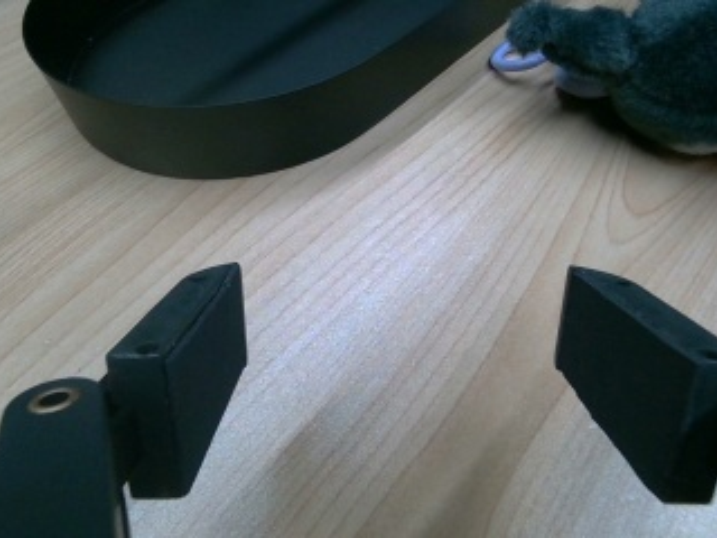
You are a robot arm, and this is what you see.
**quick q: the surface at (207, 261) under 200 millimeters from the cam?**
Yes

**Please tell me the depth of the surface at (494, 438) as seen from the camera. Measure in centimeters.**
11.9 centimeters

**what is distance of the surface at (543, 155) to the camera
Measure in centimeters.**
17.4 centimeters

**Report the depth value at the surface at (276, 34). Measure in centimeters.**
22.0 centimeters

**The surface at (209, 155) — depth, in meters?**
0.165 meters

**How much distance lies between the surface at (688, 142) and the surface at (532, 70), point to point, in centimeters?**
7.2 centimeters

